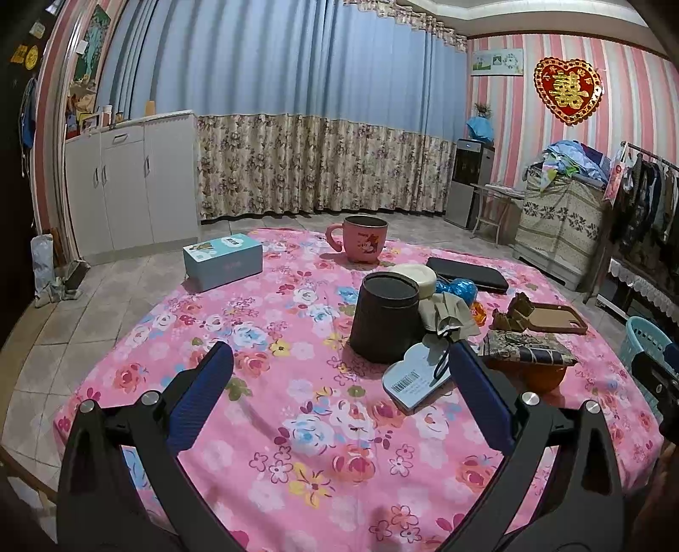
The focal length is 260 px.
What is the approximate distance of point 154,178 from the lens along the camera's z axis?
49.40 inches

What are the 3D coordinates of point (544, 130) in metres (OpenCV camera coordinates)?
(2.110, -1.441, 1.776)

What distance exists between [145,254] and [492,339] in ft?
6.270

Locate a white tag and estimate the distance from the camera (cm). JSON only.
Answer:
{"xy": [418, 378], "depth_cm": 21.1}

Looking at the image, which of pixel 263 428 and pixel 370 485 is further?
pixel 263 428

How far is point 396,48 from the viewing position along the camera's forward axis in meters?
1.977

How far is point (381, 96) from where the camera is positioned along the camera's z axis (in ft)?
7.266

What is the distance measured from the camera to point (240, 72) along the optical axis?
5.278ft

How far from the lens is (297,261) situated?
44.8 cm

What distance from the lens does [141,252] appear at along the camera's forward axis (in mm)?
1413

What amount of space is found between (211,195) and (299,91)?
3.959 ft

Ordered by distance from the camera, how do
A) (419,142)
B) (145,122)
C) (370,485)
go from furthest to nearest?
(419,142) > (145,122) > (370,485)

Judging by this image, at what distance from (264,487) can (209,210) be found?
7.558 feet

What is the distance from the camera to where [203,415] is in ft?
0.242

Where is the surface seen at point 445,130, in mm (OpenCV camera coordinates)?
(1260, -1653, 2618)

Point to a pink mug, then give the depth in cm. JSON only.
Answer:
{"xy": [361, 242], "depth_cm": 43.7}

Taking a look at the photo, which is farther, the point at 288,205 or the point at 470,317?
the point at 288,205

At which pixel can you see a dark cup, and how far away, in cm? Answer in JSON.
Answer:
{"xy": [386, 316], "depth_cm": 23.1}

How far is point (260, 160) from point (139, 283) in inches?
57.54

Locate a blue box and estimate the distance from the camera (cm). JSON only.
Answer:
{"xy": [223, 261], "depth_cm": 34.0}

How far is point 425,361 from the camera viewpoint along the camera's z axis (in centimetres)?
22.5
